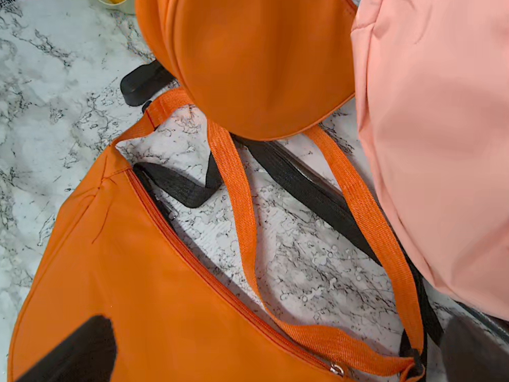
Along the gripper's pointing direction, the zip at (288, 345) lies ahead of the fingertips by 4.9in.
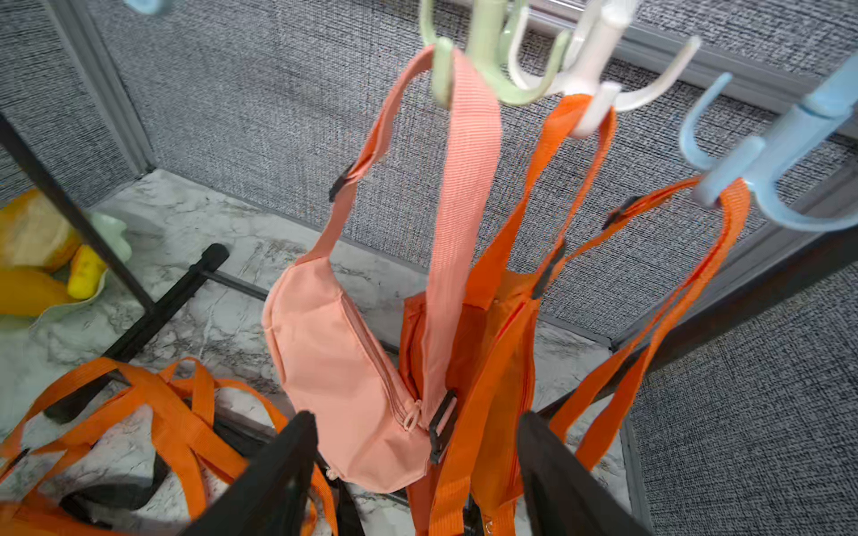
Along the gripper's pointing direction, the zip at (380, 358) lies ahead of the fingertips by 6.9in.
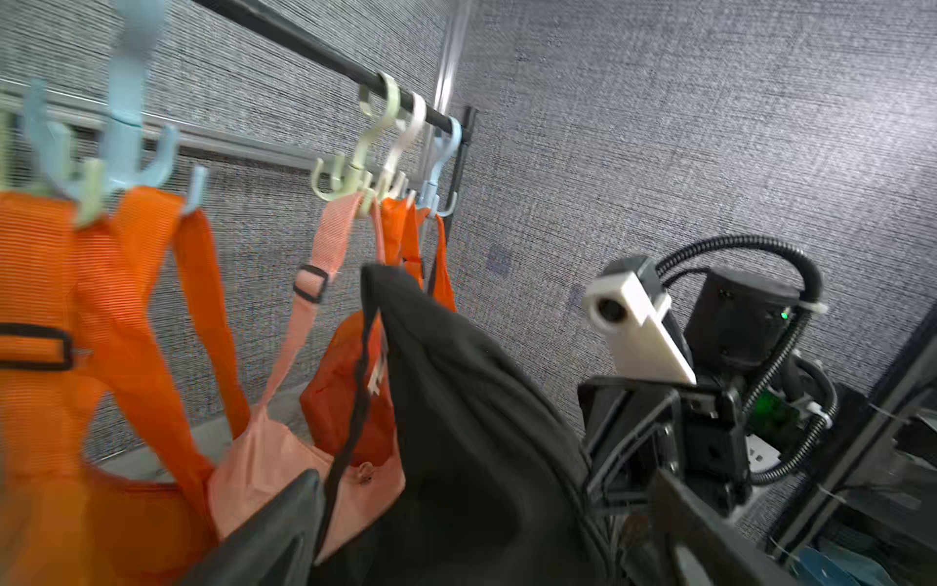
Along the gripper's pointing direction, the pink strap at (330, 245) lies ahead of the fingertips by 9.5in.
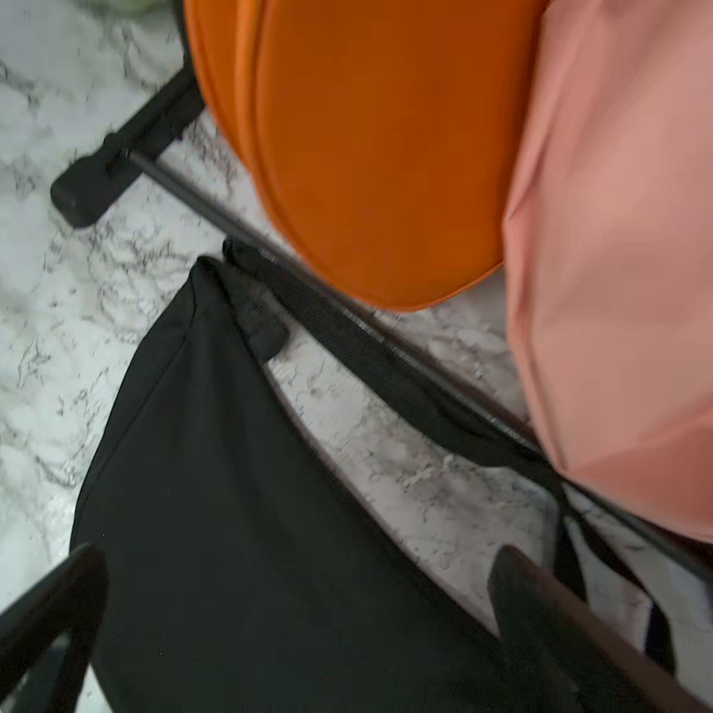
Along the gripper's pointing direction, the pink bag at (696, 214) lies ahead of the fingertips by 2.6in.
